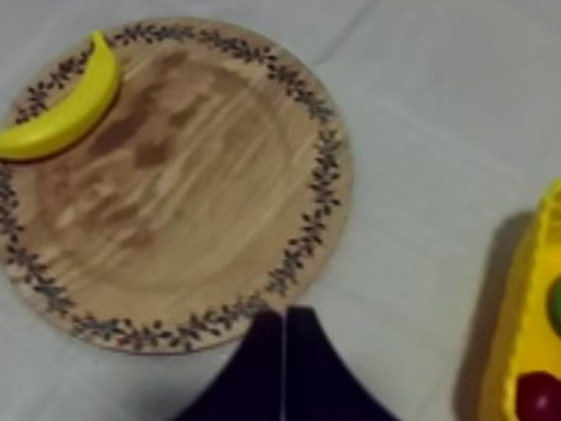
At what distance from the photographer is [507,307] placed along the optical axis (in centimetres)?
37.9

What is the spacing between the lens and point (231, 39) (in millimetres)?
523

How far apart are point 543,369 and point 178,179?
335 mm

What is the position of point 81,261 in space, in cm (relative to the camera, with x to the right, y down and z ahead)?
(-15.6, 4.0, 43.5)

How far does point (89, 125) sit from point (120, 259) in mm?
120

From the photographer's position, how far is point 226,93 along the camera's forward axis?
0.507m

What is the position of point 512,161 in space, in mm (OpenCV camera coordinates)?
(210, -44, 498)

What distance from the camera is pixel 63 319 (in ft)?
1.349

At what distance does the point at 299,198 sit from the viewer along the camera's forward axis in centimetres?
46.2

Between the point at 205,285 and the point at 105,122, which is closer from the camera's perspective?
the point at 205,285

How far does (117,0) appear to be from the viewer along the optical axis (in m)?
0.551

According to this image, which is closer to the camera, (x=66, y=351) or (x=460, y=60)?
(x=66, y=351)

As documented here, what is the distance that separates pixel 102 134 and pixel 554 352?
42.3 centimetres

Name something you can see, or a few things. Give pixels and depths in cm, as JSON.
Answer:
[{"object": "small red fruit", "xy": [540, 403], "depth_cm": 37.1}, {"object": "banana", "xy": [62, 107], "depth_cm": 45.4}, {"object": "basket", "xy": [504, 361], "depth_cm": 33.4}, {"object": "board", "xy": [178, 197], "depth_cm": 46.4}]

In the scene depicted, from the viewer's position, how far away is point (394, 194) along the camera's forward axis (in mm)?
479

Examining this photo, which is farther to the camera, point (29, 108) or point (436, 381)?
point (29, 108)

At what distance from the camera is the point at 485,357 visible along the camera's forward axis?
42.5 cm
